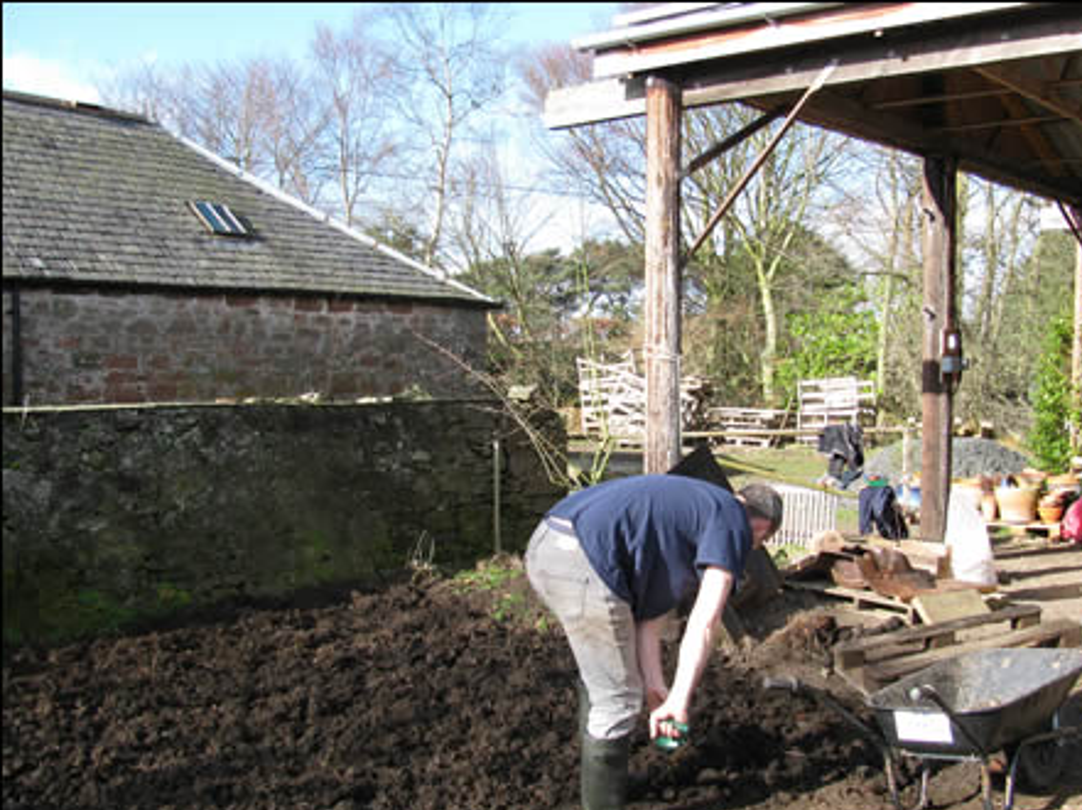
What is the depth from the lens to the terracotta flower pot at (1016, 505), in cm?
930.5
